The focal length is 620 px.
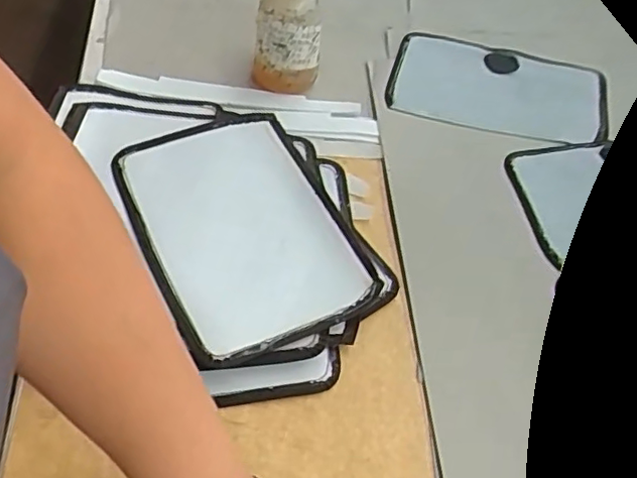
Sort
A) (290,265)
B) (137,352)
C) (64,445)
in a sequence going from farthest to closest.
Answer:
(290,265) → (64,445) → (137,352)

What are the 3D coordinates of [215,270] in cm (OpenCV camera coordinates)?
(-7.7, 2.4, 46.5)

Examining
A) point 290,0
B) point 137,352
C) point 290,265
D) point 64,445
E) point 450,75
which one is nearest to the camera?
point 137,352

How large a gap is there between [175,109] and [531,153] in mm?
333

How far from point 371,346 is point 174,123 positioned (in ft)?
0.85

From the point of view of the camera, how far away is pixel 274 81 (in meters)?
0.61

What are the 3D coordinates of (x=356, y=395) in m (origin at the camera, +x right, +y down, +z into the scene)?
(0.027, 0.113, 0.448)

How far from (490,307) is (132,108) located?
362mm

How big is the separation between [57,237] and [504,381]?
364 mm

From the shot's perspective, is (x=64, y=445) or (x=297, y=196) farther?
(x=297, y=196)

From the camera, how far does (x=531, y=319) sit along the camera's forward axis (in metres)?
0.49

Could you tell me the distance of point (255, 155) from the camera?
538mm

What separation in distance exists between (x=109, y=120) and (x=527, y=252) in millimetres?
380

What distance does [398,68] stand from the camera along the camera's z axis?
25.00 inches

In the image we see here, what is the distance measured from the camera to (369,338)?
47.0 centimetres

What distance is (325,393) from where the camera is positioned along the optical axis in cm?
44.7

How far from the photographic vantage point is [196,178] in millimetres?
516

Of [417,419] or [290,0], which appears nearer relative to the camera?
[417,419]

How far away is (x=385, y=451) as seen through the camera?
0.43m

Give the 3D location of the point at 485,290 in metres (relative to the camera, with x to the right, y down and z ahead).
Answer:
(0.136, 0.042, 0.508)

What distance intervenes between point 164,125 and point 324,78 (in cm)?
17.8

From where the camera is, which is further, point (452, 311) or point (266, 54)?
point (266, 54)

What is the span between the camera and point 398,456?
16.79 inches
